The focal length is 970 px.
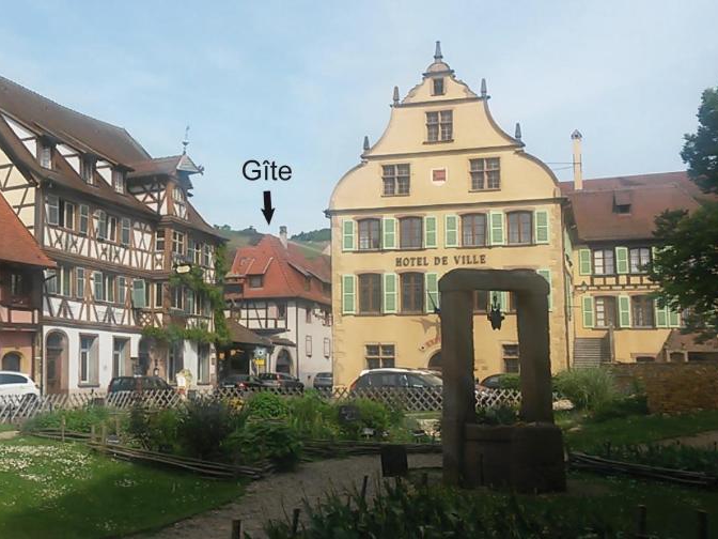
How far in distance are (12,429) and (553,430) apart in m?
15.8

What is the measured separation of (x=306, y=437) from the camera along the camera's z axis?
20.6 meters

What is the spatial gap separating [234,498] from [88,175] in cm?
3312

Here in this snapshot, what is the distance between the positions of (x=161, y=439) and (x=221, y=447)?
151 centimetres

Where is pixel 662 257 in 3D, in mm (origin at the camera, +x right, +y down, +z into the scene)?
(7003, -284, 22986)

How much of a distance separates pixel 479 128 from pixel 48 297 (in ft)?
69.1

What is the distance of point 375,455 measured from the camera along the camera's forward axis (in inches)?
798

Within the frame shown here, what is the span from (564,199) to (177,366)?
68.3ft

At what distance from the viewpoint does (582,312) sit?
55546 mm

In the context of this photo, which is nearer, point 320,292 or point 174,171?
point 174,171

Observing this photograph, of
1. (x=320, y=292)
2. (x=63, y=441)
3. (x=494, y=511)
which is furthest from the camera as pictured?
(x=320, y=292)

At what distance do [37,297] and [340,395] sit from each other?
1448 centimetres

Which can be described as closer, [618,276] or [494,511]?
[494,511]

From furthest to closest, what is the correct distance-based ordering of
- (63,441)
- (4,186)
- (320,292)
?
(320,292) > (4,186) > (63,441)

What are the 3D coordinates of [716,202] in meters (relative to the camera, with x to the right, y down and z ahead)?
(7.85, -1.47, 22.00)

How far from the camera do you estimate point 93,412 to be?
78.2 feet

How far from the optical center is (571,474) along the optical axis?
16191 millimetres

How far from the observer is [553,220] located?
45.5 meters

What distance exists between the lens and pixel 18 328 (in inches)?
1481

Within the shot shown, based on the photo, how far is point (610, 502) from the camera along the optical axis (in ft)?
42.2

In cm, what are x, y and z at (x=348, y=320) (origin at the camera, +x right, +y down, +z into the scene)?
(-51, 249, 4759)

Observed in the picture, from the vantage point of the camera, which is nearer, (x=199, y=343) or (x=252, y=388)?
(x=252, y=388)

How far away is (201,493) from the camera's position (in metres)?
14.4
